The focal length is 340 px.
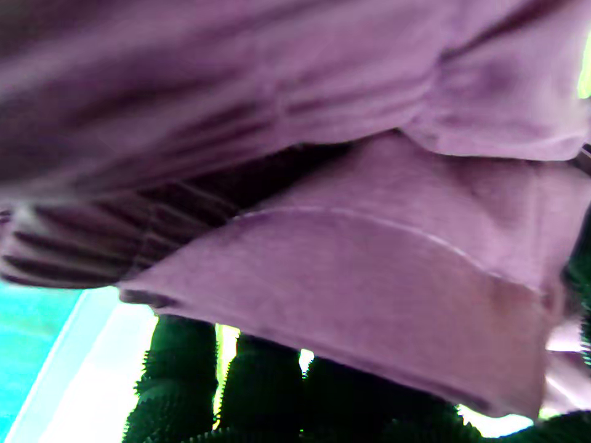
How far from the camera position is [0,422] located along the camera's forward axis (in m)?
0.280

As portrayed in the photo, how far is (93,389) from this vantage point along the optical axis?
30.9cm

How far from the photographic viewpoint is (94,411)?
0.999 ft

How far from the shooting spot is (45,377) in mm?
301

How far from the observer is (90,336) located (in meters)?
0.322

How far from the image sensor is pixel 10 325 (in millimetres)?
304

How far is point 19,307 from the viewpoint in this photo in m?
0.310

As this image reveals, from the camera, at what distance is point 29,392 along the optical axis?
29.3 cm

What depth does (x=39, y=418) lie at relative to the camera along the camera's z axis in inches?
11.39
